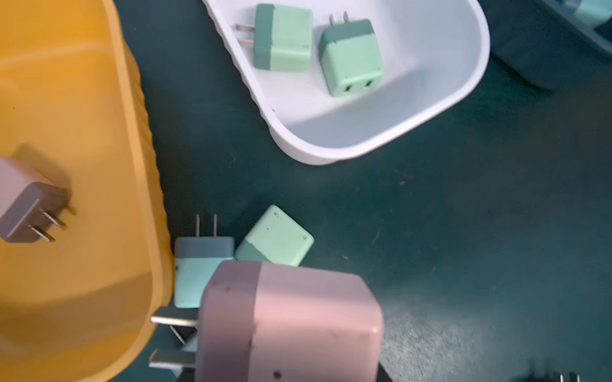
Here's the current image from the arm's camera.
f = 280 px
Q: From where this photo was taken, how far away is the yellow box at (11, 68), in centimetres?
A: That's 20.5 centimetres.
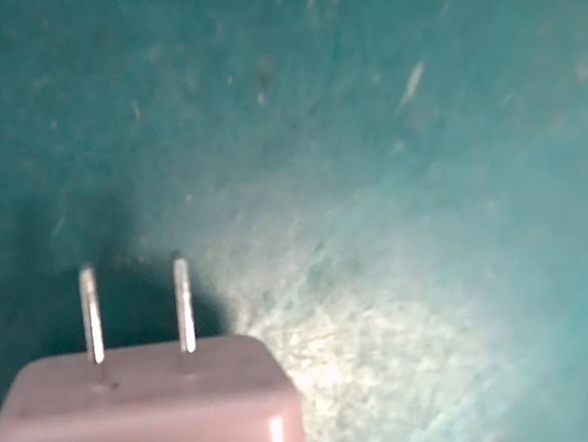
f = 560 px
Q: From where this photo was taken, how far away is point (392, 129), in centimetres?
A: That's 10.5 centimetres.
